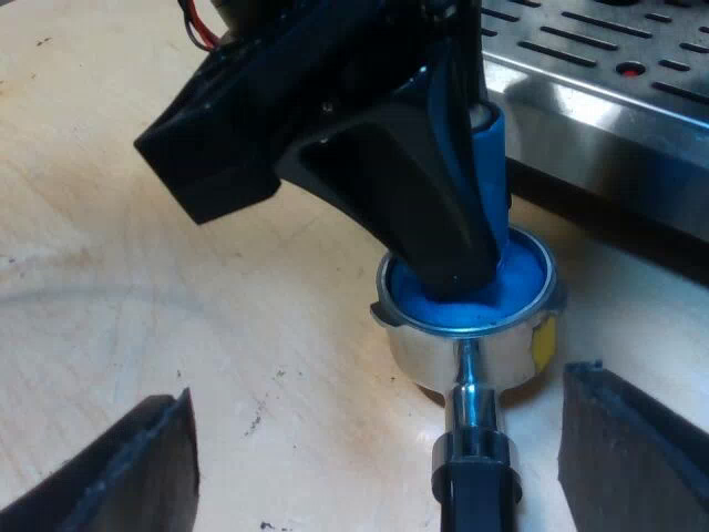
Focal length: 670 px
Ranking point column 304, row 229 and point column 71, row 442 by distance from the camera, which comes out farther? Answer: point column 304, row 229
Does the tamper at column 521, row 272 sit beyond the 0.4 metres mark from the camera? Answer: no
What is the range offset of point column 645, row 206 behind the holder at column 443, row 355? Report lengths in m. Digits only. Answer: 0.043
